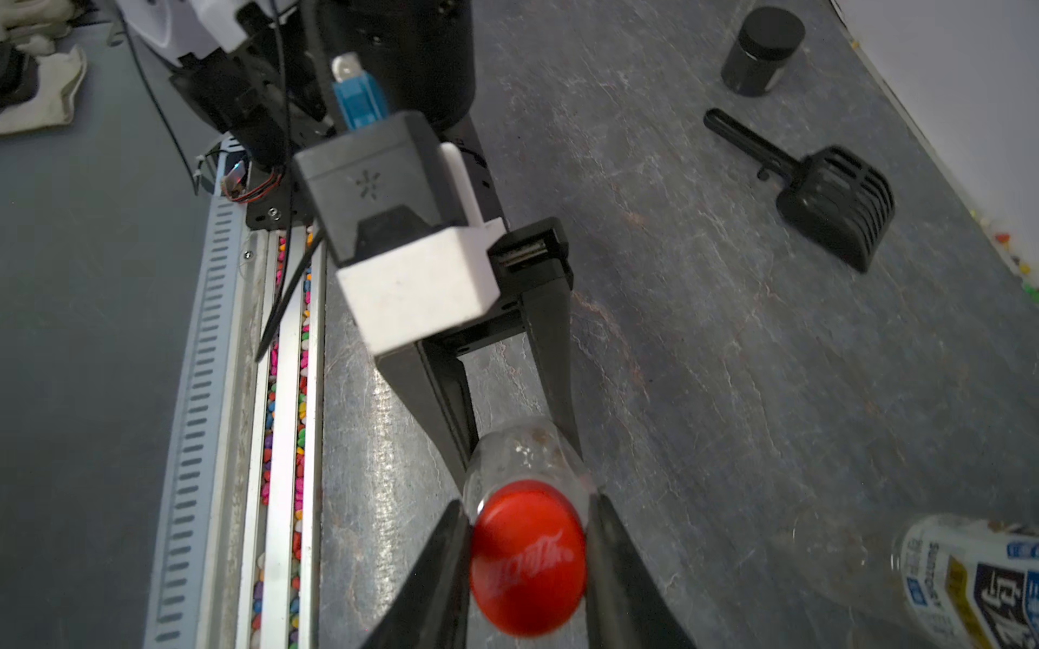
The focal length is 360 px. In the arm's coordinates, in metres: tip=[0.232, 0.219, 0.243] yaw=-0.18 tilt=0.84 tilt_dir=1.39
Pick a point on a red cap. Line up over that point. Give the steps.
Red cap: at (527, 568)
Where the gripper would land: (524, 523)
Offset right in the picture ≈ 0.001 m
Offset up in the picture ≈ -0.009 m
Picture right, in the arm's axes = (cos(yaw), sin(yaw)) = (cos(-0.18), sin(-0.18)) = (0.984, -0.179)
Picture up, in the arm's axes = (-sin(yaw), cos(yaw)) = (0.179, 0.984)
Move = offset right × picture right + offset up × picture up = 0.001 × (0.984, -0.179) + (-0.009) × (0.179, 0.984) = (-0.001, -0.009) m
Target = tip + move = (0.232, 0.219) + (-0.001, -0.009) = (0.231, 0.210) m
Length of the move = √((-0.001)² + (-0.009)²) = 0.009 m
Lined up before moving (within 0.02 m)? 0.009 < 0.02, so yes
